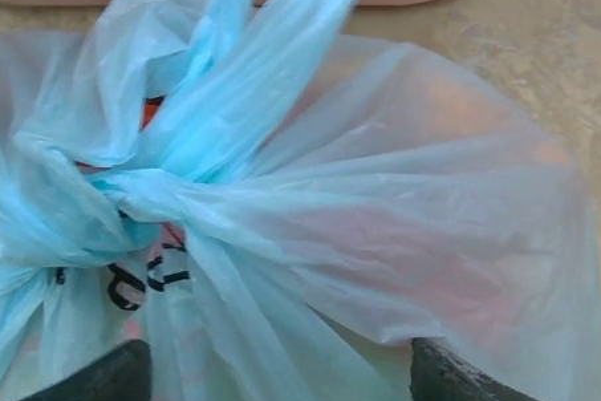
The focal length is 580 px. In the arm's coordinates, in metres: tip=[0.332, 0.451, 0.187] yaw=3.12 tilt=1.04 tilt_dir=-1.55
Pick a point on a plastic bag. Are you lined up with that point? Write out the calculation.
Plastic bag: pixel (336, 213)
Spot straight below the gripper: (279, 357)
Gap right in the picture ≈ 0.015 m
Gap up in the picture ≈ 0.033 m
Picture right, in the arm's axes = (cos(yaw), sin(yaw)) = (cos(3.12), sin(3.12)) = (-1.000, 0.022)
Picture up, in the arm's axes = (-sin(yaw), cos(yaw)) = (-0.022, -1.000)
Move = gap right · picture right + gap up · picture up = 0.015 · (-1.000, 0.022) + 0.033 · (-0.022, -1.000) = (-0.016, -0.033) m
Target = tip + move = (0.332, 0.451) + (-0.016, -0.033) = (0.316, 0.418) m
Length of the move = √((-0.016)² + (-0.033)²) = 0.037 m
Lined up (within 0.02 m)? 0.037 ≥ 0.02, so no
